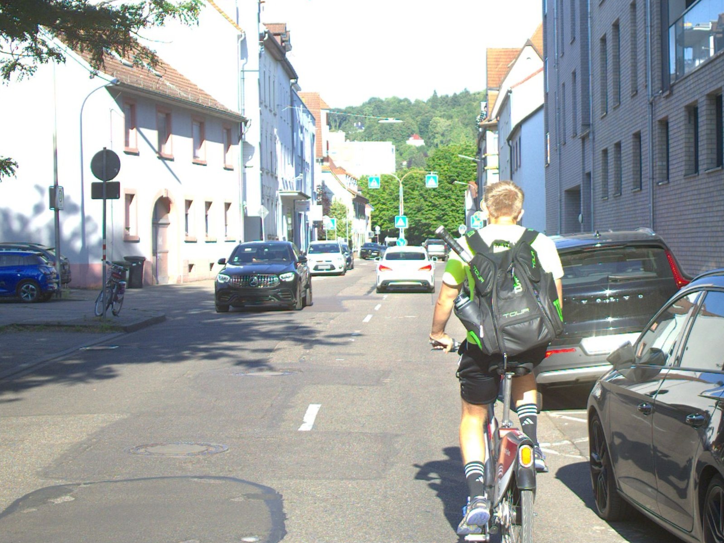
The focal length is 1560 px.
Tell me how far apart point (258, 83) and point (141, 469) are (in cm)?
5842

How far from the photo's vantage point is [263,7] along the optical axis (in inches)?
2679

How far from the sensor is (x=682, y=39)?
29.0m

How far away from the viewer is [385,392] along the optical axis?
16.5m

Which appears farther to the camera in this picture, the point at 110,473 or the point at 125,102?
the point at 125,102

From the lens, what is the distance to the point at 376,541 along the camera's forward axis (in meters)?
8.20

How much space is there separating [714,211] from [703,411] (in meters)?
20.1

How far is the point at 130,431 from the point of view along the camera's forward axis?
1299 centimetres

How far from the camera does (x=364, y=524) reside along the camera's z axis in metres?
8.73

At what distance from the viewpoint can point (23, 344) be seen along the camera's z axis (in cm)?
2457

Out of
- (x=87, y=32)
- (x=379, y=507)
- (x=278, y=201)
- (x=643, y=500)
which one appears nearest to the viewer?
(x=643, y=500)

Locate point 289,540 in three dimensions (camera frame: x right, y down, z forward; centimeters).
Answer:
(-37, 139, 811)

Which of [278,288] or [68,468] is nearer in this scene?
[68,468]

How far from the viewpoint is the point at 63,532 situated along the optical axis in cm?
846

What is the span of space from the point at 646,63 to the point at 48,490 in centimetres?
2673

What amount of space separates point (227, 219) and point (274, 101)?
8.17 meters

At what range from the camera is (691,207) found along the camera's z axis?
2858 centimetres

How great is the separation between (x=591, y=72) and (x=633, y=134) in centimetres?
1172

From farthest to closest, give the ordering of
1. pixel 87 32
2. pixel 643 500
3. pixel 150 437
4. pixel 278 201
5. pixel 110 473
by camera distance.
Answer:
pixel 278 201, pixel 87 32, pixel 150 437, pixel 110 473, pixel 643 500

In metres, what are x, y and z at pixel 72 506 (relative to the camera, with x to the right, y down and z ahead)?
(-1.73, 1.40, 9.35)

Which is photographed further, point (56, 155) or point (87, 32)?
point (56, 155)

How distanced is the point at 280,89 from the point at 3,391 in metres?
61.4

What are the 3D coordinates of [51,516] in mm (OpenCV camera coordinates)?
(-1786, 1402, 8992)
